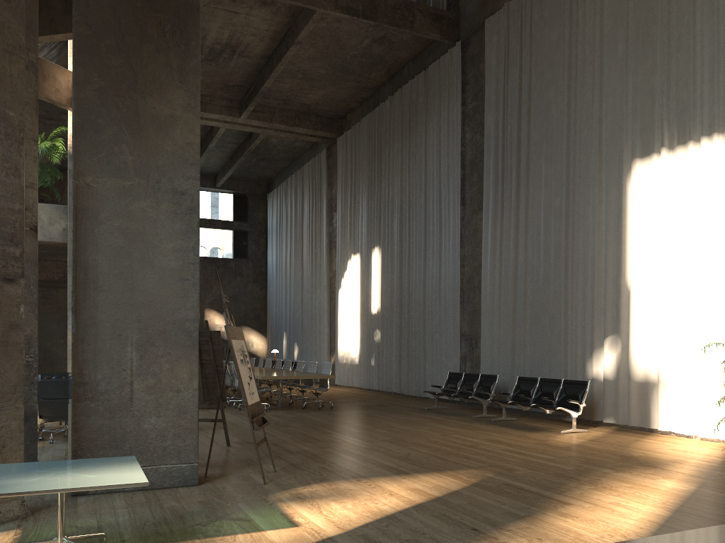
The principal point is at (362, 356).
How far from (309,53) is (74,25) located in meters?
12.7

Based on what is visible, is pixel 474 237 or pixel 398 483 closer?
pixel 398 483

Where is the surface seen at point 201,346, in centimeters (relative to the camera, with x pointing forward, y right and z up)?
(797, -206, 11)

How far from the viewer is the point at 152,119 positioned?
5695 millimetres

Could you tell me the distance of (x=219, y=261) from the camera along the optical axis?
2945 cm

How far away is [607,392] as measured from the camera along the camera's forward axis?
10624 millimetres

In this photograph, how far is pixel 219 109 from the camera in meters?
20.0

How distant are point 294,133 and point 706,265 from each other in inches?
633

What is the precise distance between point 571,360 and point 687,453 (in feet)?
11.9

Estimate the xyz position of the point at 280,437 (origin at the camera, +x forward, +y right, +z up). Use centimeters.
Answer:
(921, -122, -121)

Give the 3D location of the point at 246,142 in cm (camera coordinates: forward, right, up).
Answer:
(2362, -440, 810)

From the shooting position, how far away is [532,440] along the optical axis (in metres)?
9.11

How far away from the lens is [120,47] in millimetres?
5575

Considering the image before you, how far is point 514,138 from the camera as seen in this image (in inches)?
507

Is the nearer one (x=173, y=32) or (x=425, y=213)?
(x=173, y=32)

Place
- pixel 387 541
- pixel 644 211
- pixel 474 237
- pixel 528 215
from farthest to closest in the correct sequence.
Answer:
pixel 474 237 > pixel 528 215 > pixel 644 211 > pixel 387 541

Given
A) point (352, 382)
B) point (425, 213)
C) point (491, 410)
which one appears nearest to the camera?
point (491, 410)

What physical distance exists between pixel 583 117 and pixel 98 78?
870cm

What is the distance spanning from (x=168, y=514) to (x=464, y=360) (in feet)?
35.4

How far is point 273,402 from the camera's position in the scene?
15.1 metres

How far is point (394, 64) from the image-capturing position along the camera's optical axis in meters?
17.5

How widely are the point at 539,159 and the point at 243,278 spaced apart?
19962 mm
